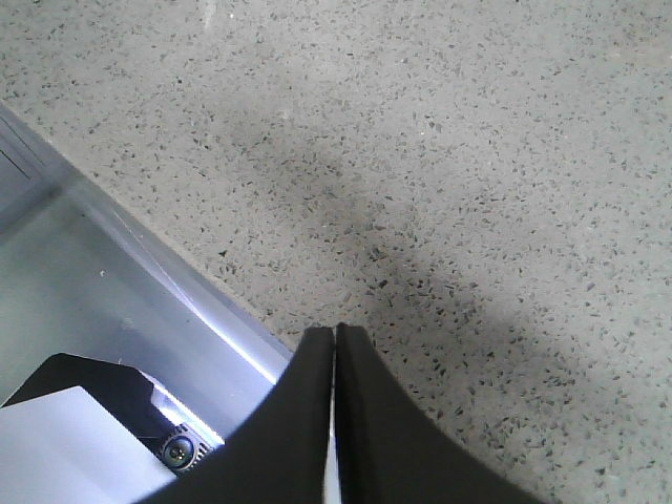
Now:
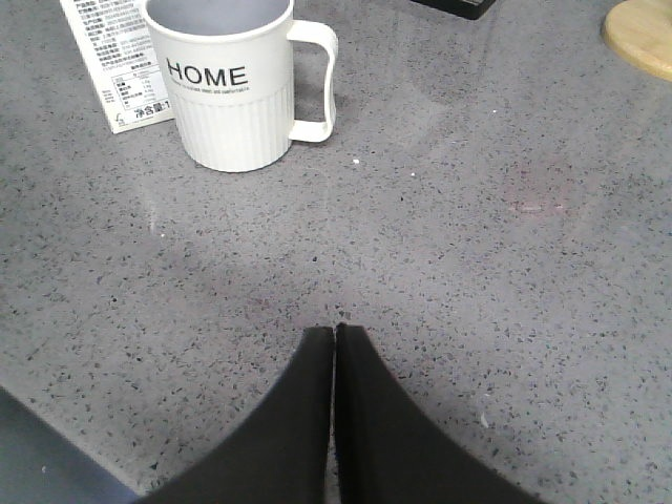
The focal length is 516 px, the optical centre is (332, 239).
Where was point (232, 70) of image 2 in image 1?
out of view
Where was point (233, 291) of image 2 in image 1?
[310, 86]
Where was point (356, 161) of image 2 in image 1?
out of view
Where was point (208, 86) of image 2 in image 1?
out of view
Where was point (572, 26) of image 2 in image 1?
out of view
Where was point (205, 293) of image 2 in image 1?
[278, 85]
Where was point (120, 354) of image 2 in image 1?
[186, 139]
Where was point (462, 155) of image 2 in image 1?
out of view
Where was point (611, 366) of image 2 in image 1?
out of view
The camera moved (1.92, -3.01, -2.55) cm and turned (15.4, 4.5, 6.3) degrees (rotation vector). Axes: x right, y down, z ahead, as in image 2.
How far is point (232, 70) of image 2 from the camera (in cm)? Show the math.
Same point in image 1: out of view, so can't triangulate
Depth by eye ≈ 27.8 cm
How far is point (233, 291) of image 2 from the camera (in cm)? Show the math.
Same point in image 1: (310, 86)
Lens distortion: small
Without the rotation = (310, 86) rotated by (-15.4, -4.5, -6.3) degrees = (262, 234)
Disparity in y = 234 - 291 = -57 px
Pixels from centre = 234 - 239 = -5 px
Depth = (focal length * move down - pixels from centre * move ahead) / disparity = (516 * (-3.01) - (-5) * (-2.55)) / (-57) = (-1553.16 - 12.75) / (-57) = -1565.91 / (-57) = 27.5 cm
